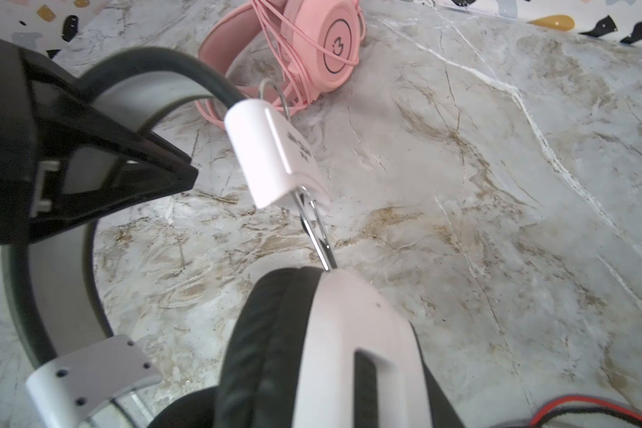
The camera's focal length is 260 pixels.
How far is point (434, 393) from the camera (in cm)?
7.1
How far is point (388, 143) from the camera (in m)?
0.317
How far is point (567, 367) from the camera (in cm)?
22.2
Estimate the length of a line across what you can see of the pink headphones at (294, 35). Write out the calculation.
Real size ≈ 16.7 cm
Endpoints: (242, 4), (352, 69)
Size in the image = sqrt((352 - 242)^2 + (69 - 4)^2) = 128 px
